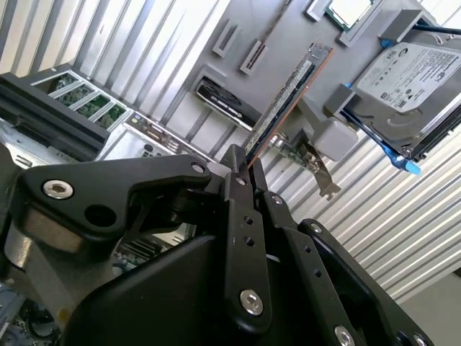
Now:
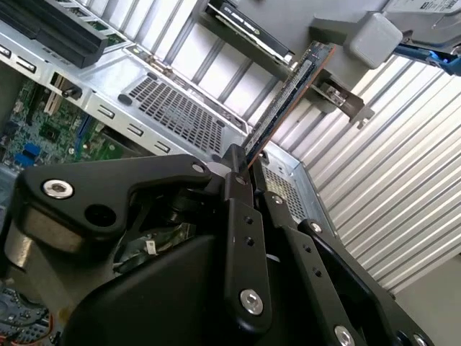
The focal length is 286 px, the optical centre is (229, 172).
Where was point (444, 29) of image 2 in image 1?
[395, 127]
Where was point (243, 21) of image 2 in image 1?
[228, 107]
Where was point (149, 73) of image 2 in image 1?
[146, 146]
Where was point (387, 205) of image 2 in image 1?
[365, 241]
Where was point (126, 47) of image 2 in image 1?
[125, 120]
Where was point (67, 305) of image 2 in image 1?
on the gripper
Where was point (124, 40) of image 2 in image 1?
[124, 110]
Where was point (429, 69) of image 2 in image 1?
hidden
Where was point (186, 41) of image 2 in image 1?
[180, 105]
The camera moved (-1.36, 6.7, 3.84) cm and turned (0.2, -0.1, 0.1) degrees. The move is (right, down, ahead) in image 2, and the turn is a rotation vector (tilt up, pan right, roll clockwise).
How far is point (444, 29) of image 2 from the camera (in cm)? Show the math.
In image 1: (395, 127)
Lens distortion: small
With the camera's turn undone = (395, 127) rotated by (-0.2, 0.1, -0.1) degrees = (395, 128)
Shift in y = 128 - 29 = 99 px
Pixels from centre = 128 - 172 = -44 px
Depth = (focal length * move down - pixels from centre * move ahead) / shift = (286 * 6.7 - (-44) * 3.84) / 99 = (1916.2 - (-168.96)) / 99 = 2085.16 / 99 = 21.1 cm
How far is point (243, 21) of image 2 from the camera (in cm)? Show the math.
In image 1: (228, 107)
Lens distortion: small
With the camera's turn undone = (228, 107) rotated by (-0.2, 0.1, -0.1) degrees = (228, 108)
Shift in y = 108 - 21 = 87 px
Pixels from centre = 108 - 172 = -64 px
Depth = (focal length * move down - pixels from centre * move ahead) / shift = (286 * 6.7 - (-64) * 3.84) / 87 = (1916.2 - (-245.76)) / 87 = 2161.96 / 87 = 24.9 cm
